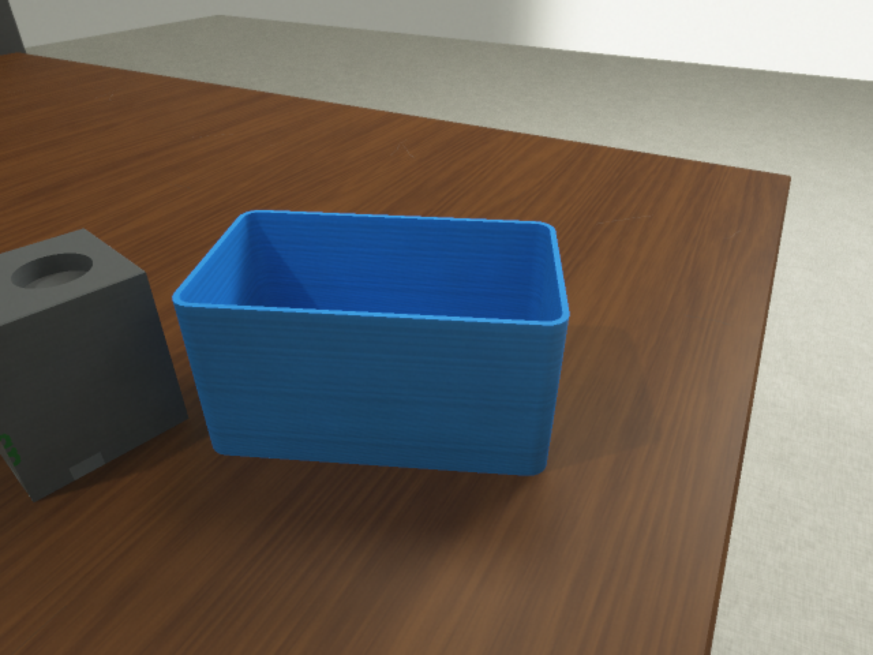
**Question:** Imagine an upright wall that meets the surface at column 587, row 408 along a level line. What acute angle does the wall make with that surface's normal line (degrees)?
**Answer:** Approximately 0 deg

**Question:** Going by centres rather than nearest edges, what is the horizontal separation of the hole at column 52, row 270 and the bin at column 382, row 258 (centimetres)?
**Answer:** Approximately 11.9 centimeters

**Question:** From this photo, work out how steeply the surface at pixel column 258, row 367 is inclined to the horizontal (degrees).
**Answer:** Approximately 90 deg

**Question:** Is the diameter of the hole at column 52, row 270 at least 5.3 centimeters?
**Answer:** No

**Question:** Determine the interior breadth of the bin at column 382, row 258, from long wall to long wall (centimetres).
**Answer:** Approximately 7.6 centimeters

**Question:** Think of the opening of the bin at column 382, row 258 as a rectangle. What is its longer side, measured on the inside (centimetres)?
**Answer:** Approximately 13.2 centimeters

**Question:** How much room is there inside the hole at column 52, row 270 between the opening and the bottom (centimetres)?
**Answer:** Approximately 0.8 centimeters

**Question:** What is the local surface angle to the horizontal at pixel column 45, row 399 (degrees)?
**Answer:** Approximately 90 deg

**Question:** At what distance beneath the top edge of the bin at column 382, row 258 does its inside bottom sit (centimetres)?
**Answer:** Approximately 6.8 centimeters

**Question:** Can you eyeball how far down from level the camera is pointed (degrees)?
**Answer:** Approximately 34 deg

